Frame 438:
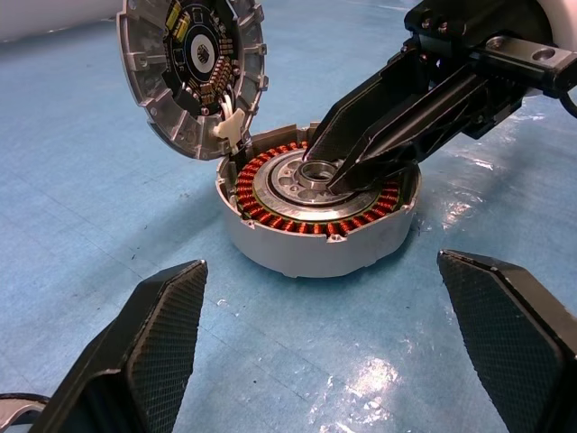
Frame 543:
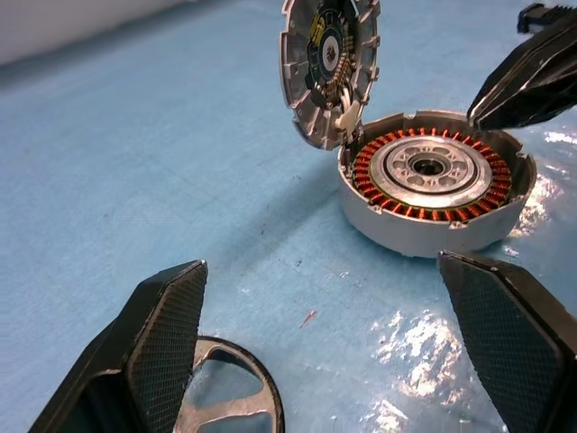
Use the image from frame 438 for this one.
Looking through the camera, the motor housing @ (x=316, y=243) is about 5 inches away.
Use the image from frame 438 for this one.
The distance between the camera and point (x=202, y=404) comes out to 5 inches.
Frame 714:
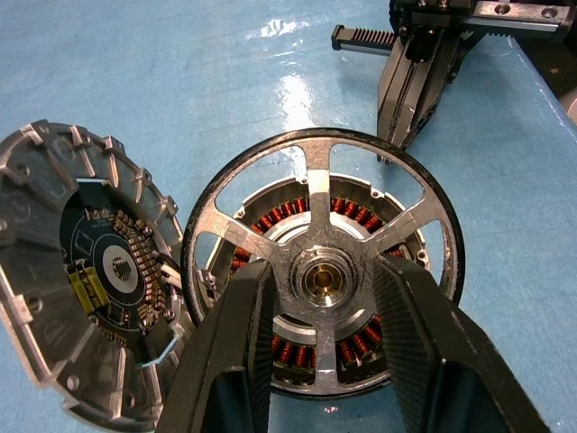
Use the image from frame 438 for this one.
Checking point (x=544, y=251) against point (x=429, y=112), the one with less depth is point (x=429, y=112).
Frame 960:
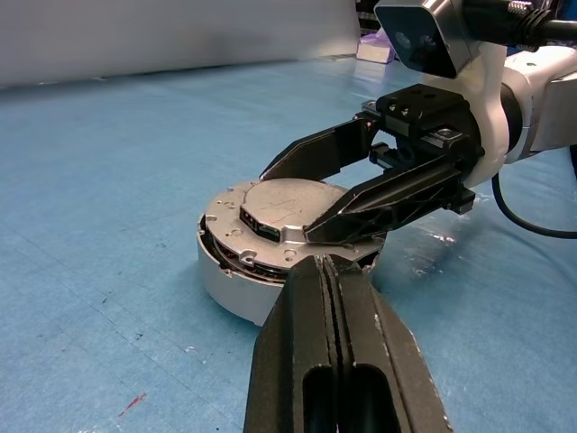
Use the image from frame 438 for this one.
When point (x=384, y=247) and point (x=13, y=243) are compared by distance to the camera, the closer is point (x=384, y=247).
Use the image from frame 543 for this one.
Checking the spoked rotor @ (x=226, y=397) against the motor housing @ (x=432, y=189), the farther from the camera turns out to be the motor housing.
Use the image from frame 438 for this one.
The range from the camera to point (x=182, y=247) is 7 inches.
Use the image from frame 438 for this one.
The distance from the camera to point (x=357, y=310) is 6 inches.
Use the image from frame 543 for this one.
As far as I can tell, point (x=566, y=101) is 5 inches from the camera.
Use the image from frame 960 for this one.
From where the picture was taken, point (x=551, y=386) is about 6 inches away.
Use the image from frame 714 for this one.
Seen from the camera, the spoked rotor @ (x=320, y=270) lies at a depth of 4 inches.
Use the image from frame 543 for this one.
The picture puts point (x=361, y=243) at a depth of 7 inches.
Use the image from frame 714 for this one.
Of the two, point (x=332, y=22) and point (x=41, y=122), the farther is point (x=332, y=22).
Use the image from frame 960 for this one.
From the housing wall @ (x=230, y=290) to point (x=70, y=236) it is 5 inches.
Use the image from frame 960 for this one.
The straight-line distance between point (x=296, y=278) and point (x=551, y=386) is 6 inches.
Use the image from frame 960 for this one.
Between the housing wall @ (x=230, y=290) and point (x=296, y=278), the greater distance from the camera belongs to the housing wall @ (x=230, y=290).
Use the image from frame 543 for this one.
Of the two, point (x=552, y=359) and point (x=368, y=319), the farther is point (x=368, y=319).
